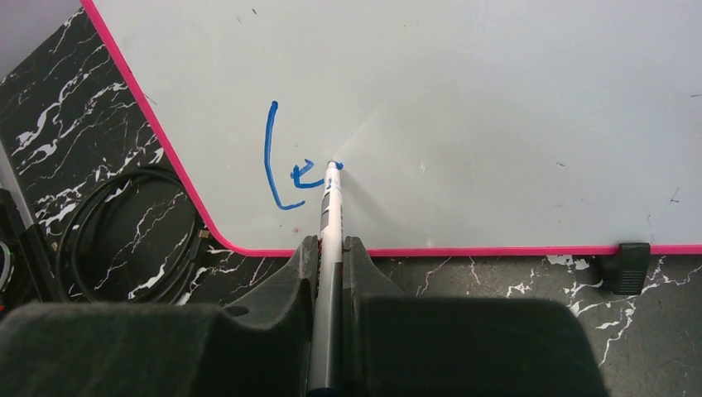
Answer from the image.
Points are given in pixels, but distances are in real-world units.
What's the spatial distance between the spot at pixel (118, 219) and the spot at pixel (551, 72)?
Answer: My estimate is 35.5 cm.
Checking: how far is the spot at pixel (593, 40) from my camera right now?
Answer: 13.7 cm.
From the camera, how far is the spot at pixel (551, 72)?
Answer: It's roughly 14.7 cm from the lens.
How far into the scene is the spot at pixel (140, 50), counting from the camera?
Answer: 17.6 cm, roughly.
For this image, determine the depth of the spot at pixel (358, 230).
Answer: Close to 22.0 cm.
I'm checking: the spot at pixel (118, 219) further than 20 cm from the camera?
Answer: yes
